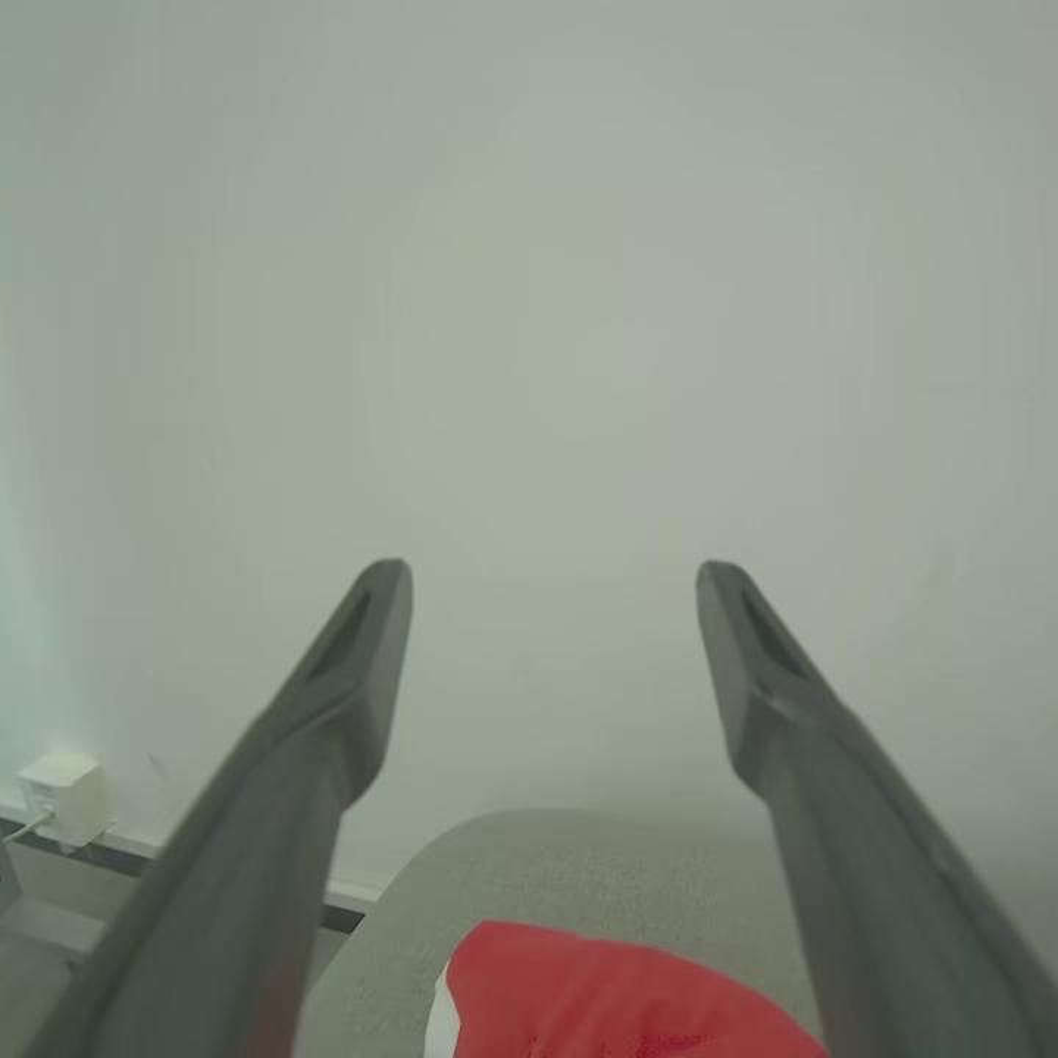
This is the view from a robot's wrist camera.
Q: i wonder if the white wall box is wider than 7 centimeters
(Y/N)
A: Y
Q: Depth-wise, which is further back, the white wall box or the garment?
A: The white wall box
Q: I want to know how far the garment is from the white wall box. Roughly is fine.
A: Approximately 80 centimeters
